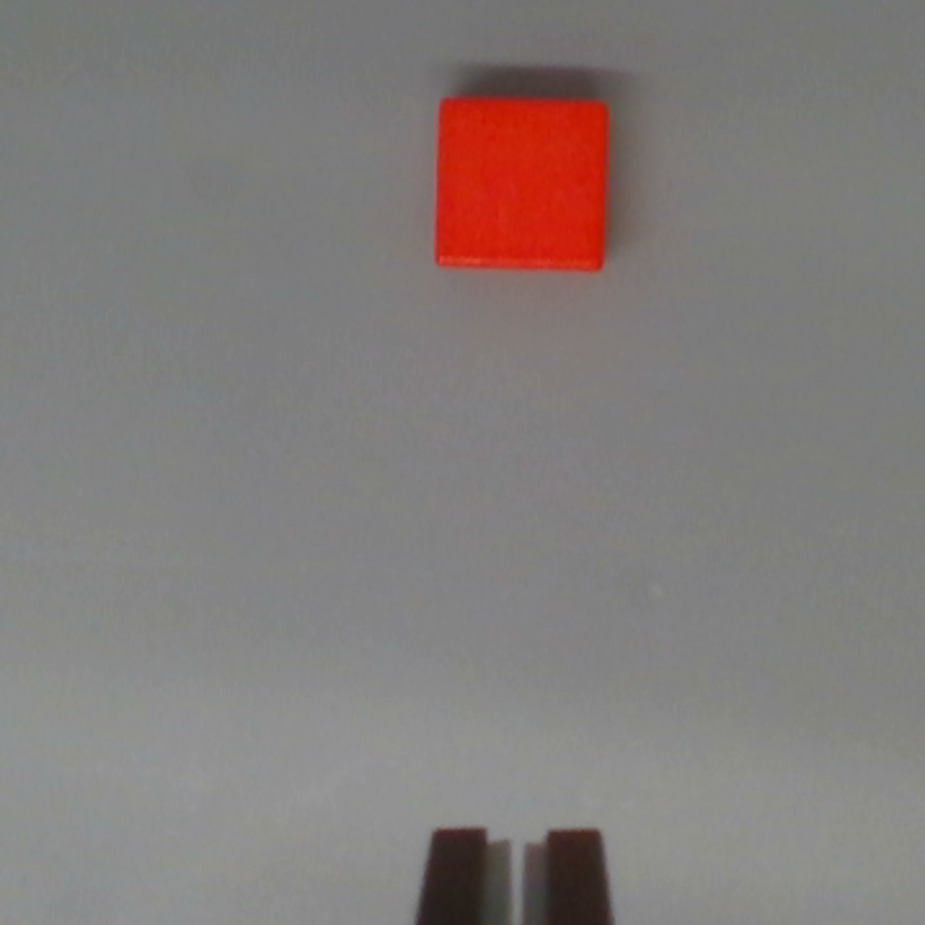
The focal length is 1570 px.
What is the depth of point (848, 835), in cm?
43.1
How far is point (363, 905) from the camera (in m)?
0.433
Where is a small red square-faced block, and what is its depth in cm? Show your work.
Pixel: (523, 182)
Endpoints: (436, 181), (607, 186)
Apparent size = sqrt((607 - 436)^2 + (186 - 181)^2) = 171 px
Actual size: about 4.5 cm
Distance from the camera = focal length * actual size / apparent size = 1570 * 4.5 / 171 = 41.3 cm
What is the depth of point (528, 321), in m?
0.435
